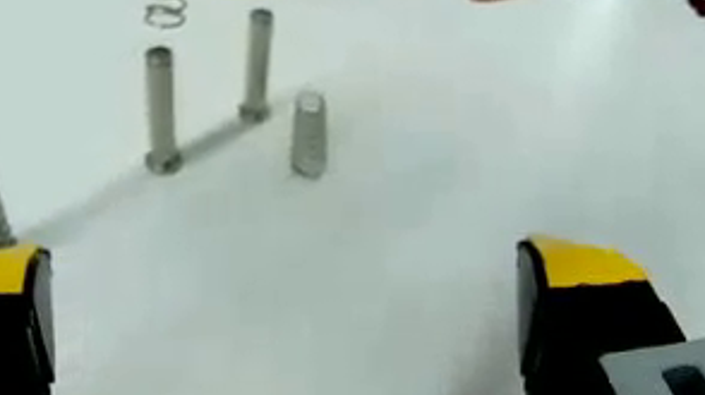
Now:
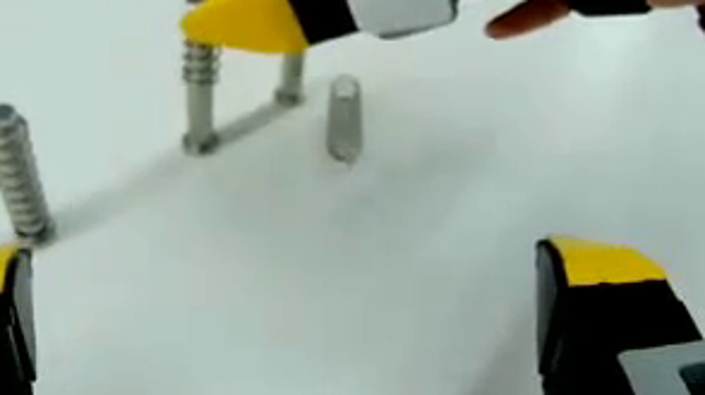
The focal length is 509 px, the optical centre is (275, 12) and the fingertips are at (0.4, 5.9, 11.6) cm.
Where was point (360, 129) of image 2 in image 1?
[325, 144]
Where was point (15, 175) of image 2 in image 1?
out of view
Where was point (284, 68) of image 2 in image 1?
[248, 78]
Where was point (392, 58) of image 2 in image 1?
[358, 65]
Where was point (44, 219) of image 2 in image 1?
[8, 241]
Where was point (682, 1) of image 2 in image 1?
out of view
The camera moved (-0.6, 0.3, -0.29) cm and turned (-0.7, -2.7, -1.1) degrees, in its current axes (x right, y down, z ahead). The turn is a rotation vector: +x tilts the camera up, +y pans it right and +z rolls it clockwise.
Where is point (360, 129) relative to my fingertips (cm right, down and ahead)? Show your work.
Match in image 1: (325, 144)
Lens distortion: too large to triangulate
Estimated depth ~ 23.7 cm
Right of the camera ~ 4.1 cm
Down from the camera ~ 5.6 cm
From the fingertips = (right, down, depth) - fingertips = (4.1, 5.6, 23.7) - (0.4, 5.9, 11.6) = (3.7, -0.3, 12.1) cm
Between the fingers? no
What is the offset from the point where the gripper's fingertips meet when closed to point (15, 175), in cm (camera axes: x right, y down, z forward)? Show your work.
Match in image 1: out of view, so can't triangulate
Estimated depth ~ 14.7 cm
Right of the camera ~ -8.6 cm
Down from the camera ~ 5.4 cm
From the fingertips = (right, down, depth) - fingertips = (-8.6, 5.4, 14.7) - (0.4, 5.9, 11.6) = (-9.0, -0.5, 3.1) cm
Between the fingers? no
